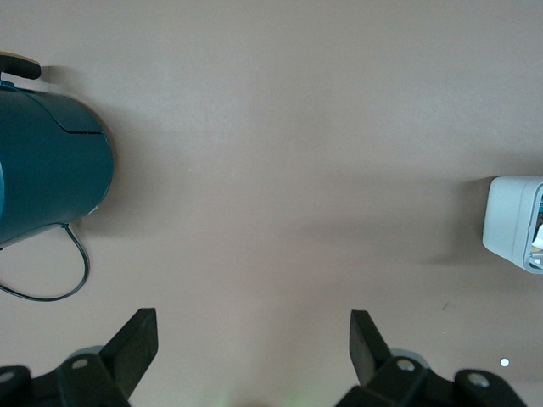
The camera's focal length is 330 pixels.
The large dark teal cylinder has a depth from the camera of 44.3 cm.
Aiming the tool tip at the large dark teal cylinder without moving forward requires 28.7 cm to the left and 11.2 cm up.
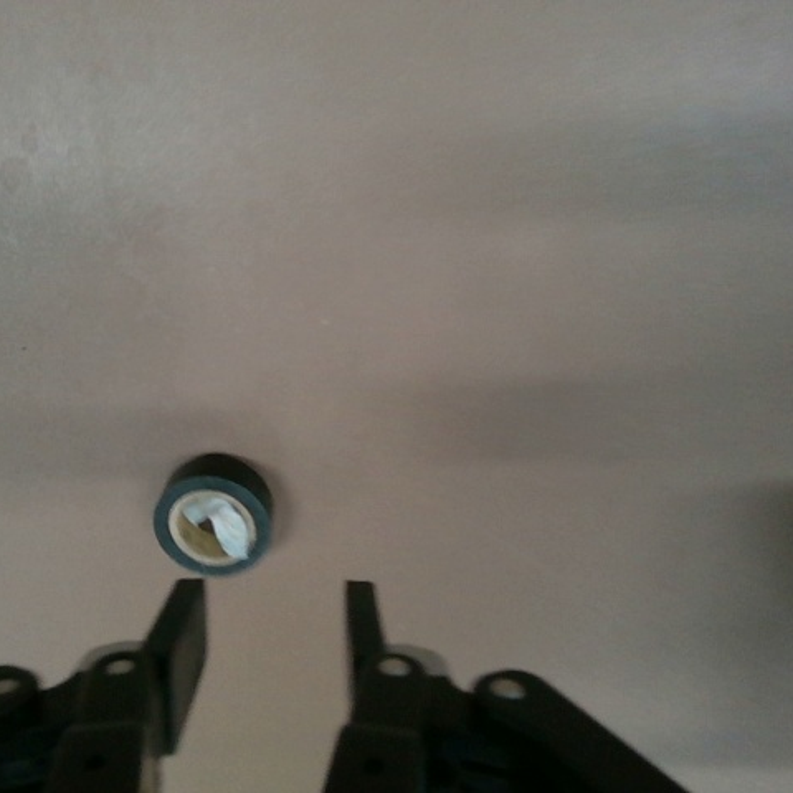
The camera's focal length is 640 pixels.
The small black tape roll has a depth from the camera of 26.8 cm.
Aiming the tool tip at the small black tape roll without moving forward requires 3.1 cm to the left and 2.0 cm up.
